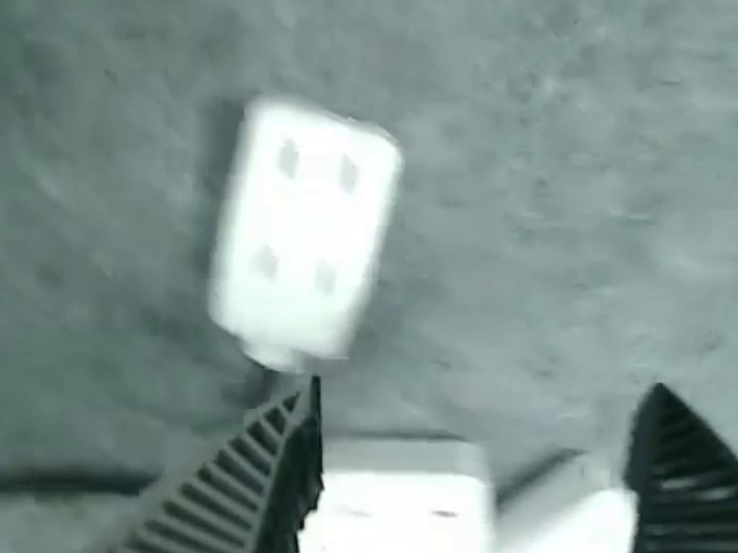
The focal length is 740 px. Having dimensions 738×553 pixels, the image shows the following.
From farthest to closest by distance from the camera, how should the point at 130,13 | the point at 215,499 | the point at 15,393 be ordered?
the point at 15,393
the point at 130,13
the point at 215,499

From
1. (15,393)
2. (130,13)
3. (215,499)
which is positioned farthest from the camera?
(15,393)

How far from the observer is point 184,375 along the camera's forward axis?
18.0 centimetres

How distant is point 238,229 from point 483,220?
58 millimetres

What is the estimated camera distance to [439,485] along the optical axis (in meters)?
0.17

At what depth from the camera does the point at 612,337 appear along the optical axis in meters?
0.18

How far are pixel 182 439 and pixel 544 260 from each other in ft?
0.33

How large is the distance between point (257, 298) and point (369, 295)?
3.1cm

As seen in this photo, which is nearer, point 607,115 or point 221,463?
point 221,463

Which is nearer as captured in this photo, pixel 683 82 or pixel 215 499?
pixel 215 499

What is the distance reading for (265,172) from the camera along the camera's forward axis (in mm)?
149

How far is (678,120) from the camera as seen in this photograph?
6.66 inches

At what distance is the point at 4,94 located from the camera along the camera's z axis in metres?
0.16

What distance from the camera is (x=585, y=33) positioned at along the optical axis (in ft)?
0.54

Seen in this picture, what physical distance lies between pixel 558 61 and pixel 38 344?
13.7 centimetres

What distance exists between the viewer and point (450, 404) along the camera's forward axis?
18.5 cm

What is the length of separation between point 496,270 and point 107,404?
10.0cm

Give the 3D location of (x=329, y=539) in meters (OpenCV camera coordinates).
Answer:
(-0.009, 0.061, 0.172)

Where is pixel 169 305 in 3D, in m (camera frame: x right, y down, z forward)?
(-0.047, 0.007, 0.176)

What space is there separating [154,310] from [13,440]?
4.8cm

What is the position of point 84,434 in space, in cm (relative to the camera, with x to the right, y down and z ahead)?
(-6.9, 3.8, 18.3)

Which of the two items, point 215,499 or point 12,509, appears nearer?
point 215,499

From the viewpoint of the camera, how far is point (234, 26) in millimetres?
160
